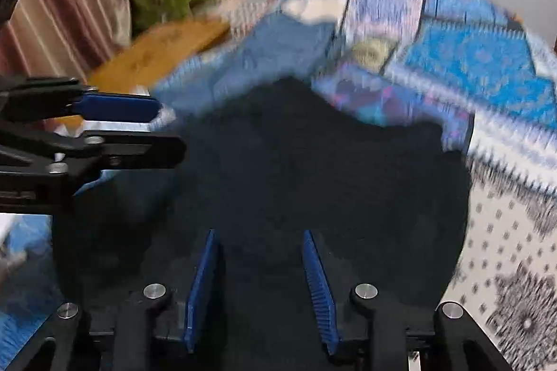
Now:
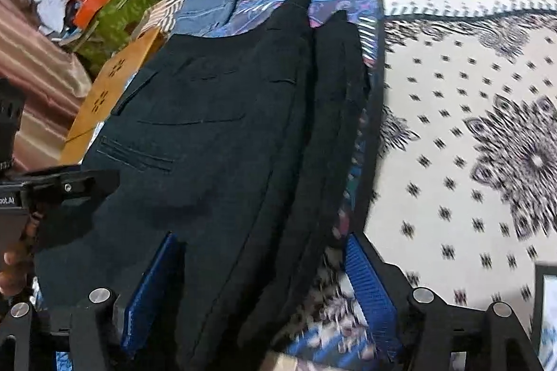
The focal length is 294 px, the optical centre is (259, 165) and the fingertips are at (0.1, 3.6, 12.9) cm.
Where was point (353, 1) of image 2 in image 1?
[448, 123]
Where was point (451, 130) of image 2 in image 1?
[485, 281]
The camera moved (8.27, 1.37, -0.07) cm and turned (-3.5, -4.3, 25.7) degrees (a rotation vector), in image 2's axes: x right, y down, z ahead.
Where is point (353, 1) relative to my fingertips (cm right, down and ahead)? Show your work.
Same point in image 1: (448, 123)
Lens distortion: too large to triangulate
Estimated depth ≈ 23.8 cm
Right of the camera ≈ 9.1 cm
Down from the camera ≈ -15.7 cm
Offset = (right, down, depth) − fingertips = (9.1, -15.7, 23.8) − (0.1, 3.6, 12.9) = (9.0, -19.3, 10.9) cm
If I closed now, would that point be between the fingertips? no
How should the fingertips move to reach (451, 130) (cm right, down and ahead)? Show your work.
Same point in image 1: (485, 281)
Lens distortion: too large to triangulate
Estimated depth ≈ 14.5 cm
Right of the camera ≈ 11.4 cm
Down from the camera ≈ -2.0 cm
Offset = (right, down, depth) − fingertips = (11.4, -2.0, 14.5) − (0.1, 3.6, 12.9) = (11.3, -5.6, 1.6) cm
If I closed now, would that point be between the fingertips? no
